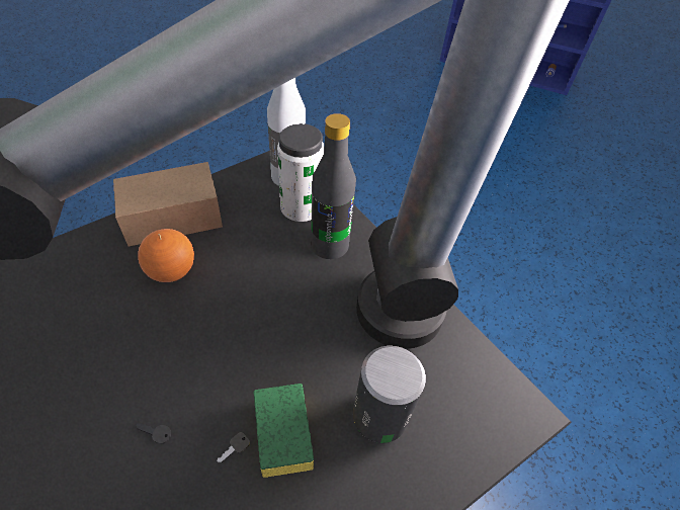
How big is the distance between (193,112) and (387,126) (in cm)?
176.4

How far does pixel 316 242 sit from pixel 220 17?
0.44 m

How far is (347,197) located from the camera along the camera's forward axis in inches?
26.05

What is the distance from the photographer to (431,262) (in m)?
0.56

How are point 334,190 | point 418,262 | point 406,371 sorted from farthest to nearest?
point 334,190
point 418,262
point 406,371

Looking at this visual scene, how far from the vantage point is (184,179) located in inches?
29.56

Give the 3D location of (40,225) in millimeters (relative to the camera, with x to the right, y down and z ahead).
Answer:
(-235, -23, 367)

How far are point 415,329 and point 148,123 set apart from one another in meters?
0.43

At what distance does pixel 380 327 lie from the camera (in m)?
0.64

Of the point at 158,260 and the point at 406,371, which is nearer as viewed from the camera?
the point at 406,371

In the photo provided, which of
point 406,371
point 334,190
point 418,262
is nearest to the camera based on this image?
point 406,371

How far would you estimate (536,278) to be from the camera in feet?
5.16

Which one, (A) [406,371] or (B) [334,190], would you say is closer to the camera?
(A) [406,371]

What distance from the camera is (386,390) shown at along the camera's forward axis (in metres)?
0.49

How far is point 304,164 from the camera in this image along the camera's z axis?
700mm

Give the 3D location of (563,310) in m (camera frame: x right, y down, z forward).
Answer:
(0.658, 0.164, 1.503)

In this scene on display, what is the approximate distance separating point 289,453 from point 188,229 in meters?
0.39

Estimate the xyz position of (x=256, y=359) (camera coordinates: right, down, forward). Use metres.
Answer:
(-0.111, 0.138, 0.639)

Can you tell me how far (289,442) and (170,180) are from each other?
439mm

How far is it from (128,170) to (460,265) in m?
1.25

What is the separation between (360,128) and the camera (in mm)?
2019

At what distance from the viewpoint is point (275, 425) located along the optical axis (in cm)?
54.9

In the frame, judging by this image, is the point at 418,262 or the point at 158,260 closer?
the point at 418,262
